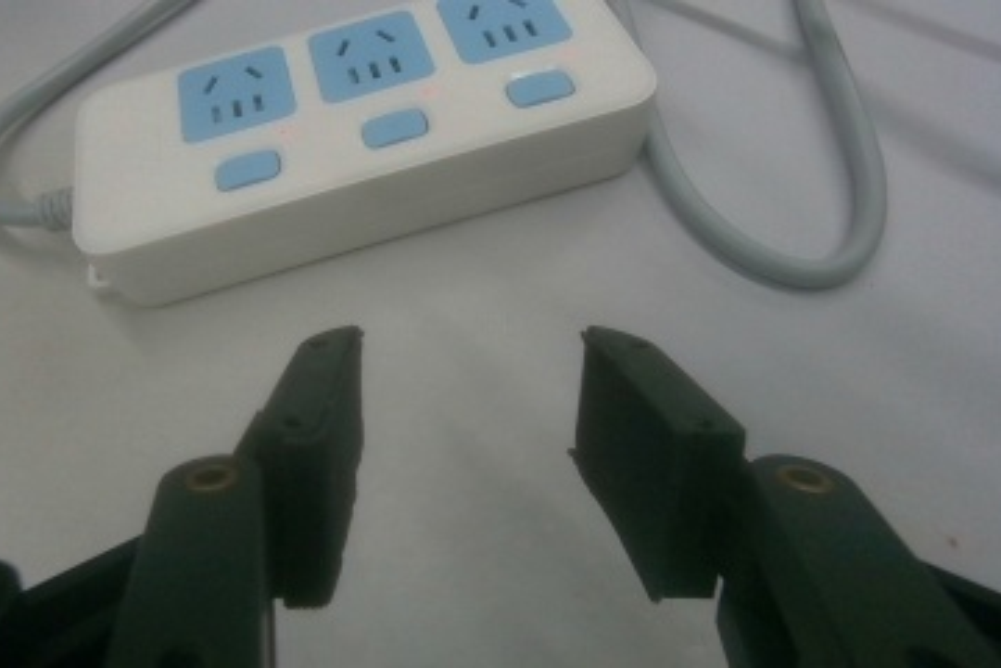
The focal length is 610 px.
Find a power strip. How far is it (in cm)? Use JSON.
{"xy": [279, 154], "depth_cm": 16.7}
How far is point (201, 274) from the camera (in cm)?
17.3
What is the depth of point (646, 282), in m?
0.168
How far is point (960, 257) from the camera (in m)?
0.161
